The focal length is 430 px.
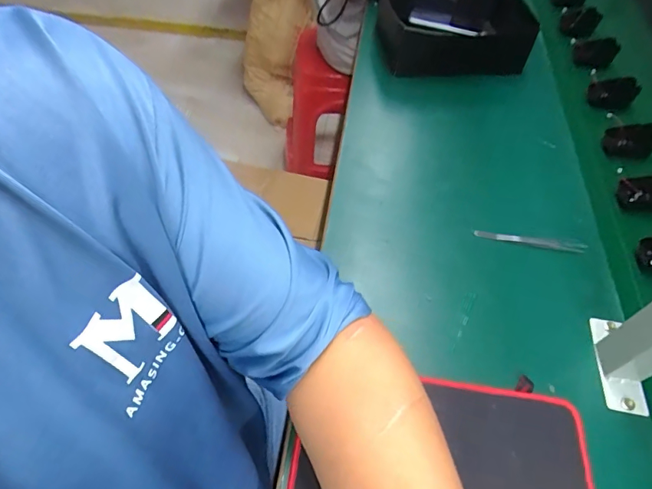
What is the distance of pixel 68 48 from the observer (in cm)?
20.0

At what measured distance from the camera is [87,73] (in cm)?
20.1

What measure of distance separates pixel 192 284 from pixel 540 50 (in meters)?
0.662

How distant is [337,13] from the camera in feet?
2.877

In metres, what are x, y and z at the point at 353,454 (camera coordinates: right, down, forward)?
(0.016, 0.124, 0.255)

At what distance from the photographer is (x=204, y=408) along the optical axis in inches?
11.48

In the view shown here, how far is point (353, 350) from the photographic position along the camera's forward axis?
0.971ft

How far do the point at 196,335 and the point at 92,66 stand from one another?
15.8 centimetres

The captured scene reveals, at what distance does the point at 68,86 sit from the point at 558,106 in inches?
25.07

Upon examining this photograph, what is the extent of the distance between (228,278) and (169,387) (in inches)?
2.84

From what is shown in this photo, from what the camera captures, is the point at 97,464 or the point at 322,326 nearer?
the point at 97,464

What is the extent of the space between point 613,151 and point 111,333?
68.4 cm

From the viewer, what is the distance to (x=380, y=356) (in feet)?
0.960

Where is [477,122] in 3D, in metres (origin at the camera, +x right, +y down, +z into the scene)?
(0.245, -0.198, 0.700)

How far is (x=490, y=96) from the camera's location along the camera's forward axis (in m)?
0.680

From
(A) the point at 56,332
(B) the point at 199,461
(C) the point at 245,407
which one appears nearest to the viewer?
(A) the point at 56,332

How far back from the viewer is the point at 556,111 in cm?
62.6

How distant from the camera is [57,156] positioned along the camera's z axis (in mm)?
190

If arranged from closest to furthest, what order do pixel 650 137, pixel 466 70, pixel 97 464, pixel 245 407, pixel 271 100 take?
1. pixel 97 464
2. pixel 245 407
3. pixel 650 137
4. pixel 466 70
5. pixel 271 100

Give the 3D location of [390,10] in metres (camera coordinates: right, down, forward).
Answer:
(0.102, -0.373, 0.687)

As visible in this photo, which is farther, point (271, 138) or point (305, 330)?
point (271, 138)

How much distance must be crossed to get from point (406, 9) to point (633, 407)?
613 millimetres
